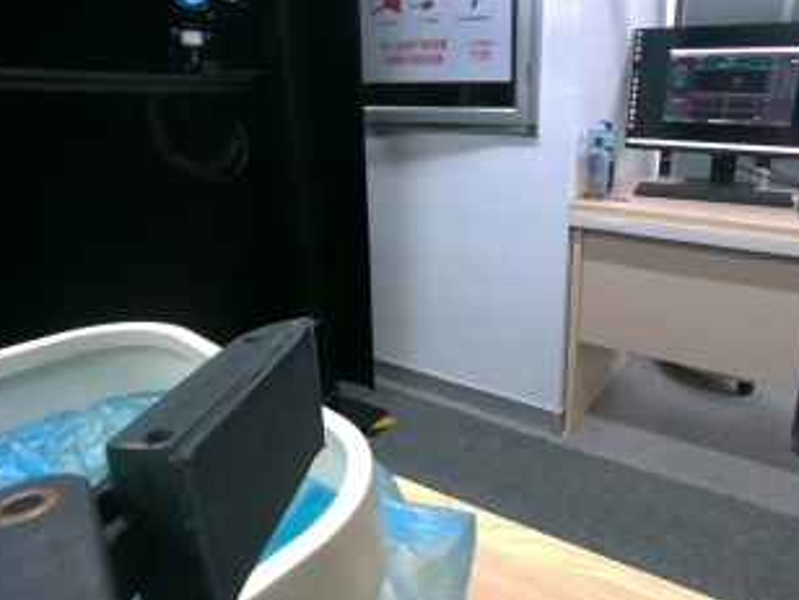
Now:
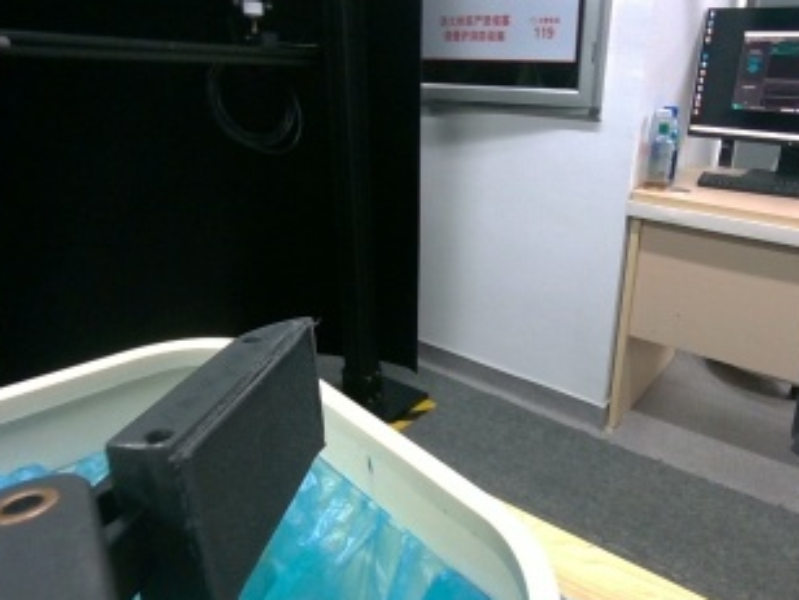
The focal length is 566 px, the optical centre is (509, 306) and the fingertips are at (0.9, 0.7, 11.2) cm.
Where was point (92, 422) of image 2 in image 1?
[23, 397]
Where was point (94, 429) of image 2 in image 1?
[25, 404]
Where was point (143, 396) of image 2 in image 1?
[74, 375]
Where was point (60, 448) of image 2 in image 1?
out of view
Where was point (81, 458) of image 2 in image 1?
[15, 428]
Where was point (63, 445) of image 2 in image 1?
out of view
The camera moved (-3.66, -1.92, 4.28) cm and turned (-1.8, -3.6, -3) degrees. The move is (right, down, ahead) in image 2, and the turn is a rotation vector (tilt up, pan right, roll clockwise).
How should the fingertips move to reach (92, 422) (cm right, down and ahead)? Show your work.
Same point in image 1: (23, 397)
Lens distortion: small
With the camera's turn undone = (23, 397) rotated by (1.8, 3.6, 3) degrees = (80, 352)
Parallax in y = 352 - 422 = -70 px
Pixels from centre = 352 - 306 = 46 px
Depth = (focal length · move down - pixels from centre · move ahead) / parallax = (566 · (-1.92) - 46 · 4.28) / (-70) = (-1086.72 - 196.88) / (-70) = -1283.6 / (-70) = 18.3 cm
Right of the camera = (x - centre x) · depth / focal length = (92 - 509) · 18.3 / 566 = -13.5 cm
Down from the camera = (y - centre y) · depth / focal length = (422 - 306) · 18.3 / 566 = 3.8 cm
Offset = (right, down, depth) - fingertips = (-13.5, 3.8, 18.3) - (0.9, 0.7, 11.2) = (-14.4, 3.1, 7.1) cm
Between the fingers? no
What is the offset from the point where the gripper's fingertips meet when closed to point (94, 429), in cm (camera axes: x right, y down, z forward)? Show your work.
Same point in image 1: (25, 404)
Lens distortion: small
With the camera's turn undone = (25, 404) rotated by (1.8, 3.6, 3) degrees = (82, 358)
Parallax in y = 358 - 429 = -71 px
Pixels from centre = 358 - 306 = 52 px
Depth = (focal length · move down - pixels from centre · move ahead) / parallax = (566 · (-1.92) - 52 · 4.28) / (-71) = (-1086.72 - 222.56) / (-71) = -1309.28 / (-71) = 18.4 cm
Right of the camera ≈ -13.6 cm
Down from the camera ≈ 4.1 cm
Offset = (right, down, depth) - fingertips = (-13.6, 4.1, 18.4) - (0.9, 0.7, 11.2) = (-14.5, 3.4, 7.2) cm
Between the fingers? no
